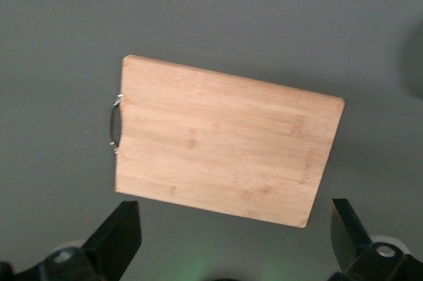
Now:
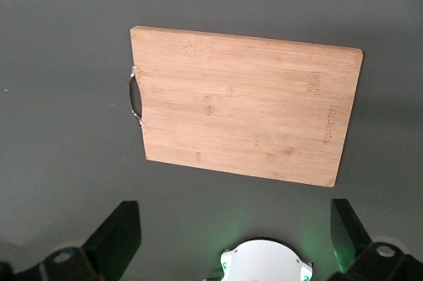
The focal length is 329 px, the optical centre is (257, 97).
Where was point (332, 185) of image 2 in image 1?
[303, 225]
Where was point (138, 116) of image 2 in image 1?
[115, 144]
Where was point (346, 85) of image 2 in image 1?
[327, 130]
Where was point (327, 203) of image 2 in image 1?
[295, 244]
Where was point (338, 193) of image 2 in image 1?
[308, 234]
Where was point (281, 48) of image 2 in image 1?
[271, 91]
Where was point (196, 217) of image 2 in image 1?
[159, 256]
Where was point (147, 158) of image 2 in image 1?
[117, 189]
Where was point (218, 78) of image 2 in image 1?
[206, 114]
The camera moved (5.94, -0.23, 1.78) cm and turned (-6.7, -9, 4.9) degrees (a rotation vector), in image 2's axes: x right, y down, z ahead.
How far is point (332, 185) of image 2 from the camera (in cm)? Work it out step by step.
Match in image 1: (303, 225)
Lens distortion: small
With the camera's turn undone = (303, 225) rotated by (6.7, 9, -4.9) degrees = (364, 180)
Parallax in x = 364 - 332 = 32 px
Pixels from centre = 364 - 257 = 107 px
Depth = (focal length * move right - pixels from centre * move ahead) / parallax = (329 * 5.94 - 107 * 1.78) / 32 = (1954.26 - 190.46) / 32 = 1763.8 / 32 = 55.1 cm
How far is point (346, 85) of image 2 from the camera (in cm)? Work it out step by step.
Match in image 1: (327, 130)
Lens distortion: small
With the camera's turn undone = (327, 130) rotated by (6.7, 9, -4.9) degrees = (384, 83)
Parallax in x = 384 - 346 = 38 px
Pixels from centre = 384 - 257 = 127 px
Depth = (focal length * move right - pixels from centre * move ahead) / parallax = (329 * 5.94 - 127 * 1.78) / 38 = (1954.26 - 226.06) / 38 = 1728.2 / 38 = 45.5 cm
